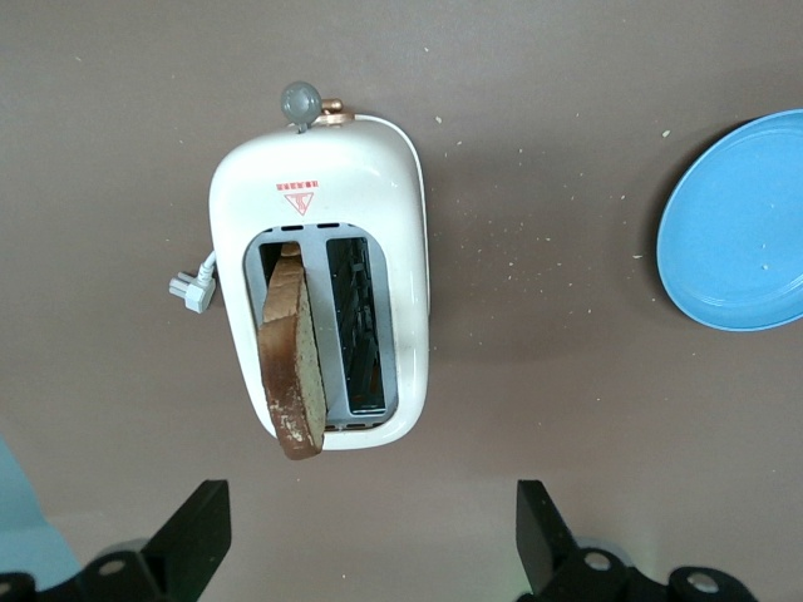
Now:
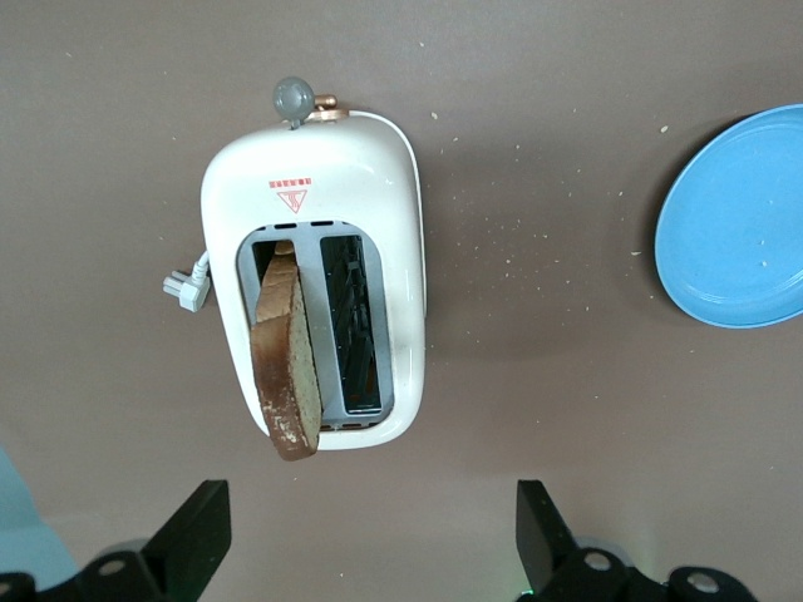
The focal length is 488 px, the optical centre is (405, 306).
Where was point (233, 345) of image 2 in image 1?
[240, 345]
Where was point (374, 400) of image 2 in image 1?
[378, 401]
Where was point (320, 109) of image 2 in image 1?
[326, 113]
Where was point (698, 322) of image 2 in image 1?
[699, 325]
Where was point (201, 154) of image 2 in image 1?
[208, 157]
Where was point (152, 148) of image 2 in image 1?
[159, 151]
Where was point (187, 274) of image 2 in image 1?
[193, 275]
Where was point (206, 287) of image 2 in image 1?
[212, 289]
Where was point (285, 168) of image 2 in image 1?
[292, 171]
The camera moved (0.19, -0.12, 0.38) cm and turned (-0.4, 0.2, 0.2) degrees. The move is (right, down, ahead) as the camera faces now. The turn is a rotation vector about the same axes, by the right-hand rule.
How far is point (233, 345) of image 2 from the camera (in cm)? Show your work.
Same point in image 1: (240, 345)
Lens distortion: small
Corrected for the turn = (240, 345) rotated by (0.4, -0.2, -0.2) degrees = (238, 342)
Shift in x = 238 - 233 = 5 px, too small to triangulate
Depth ~ 32.1 cm
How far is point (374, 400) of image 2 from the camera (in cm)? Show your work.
Same point in image 1: (378, 401)
Lens distortion: small
Corrected for the turn = (378, 401) rotated by (0.4, -0.2, -0.2) degrees = (377, 398)
Shift in x = 377 - 374 = 3 px, too small to triangulate
Depth ~ 34.2 cm
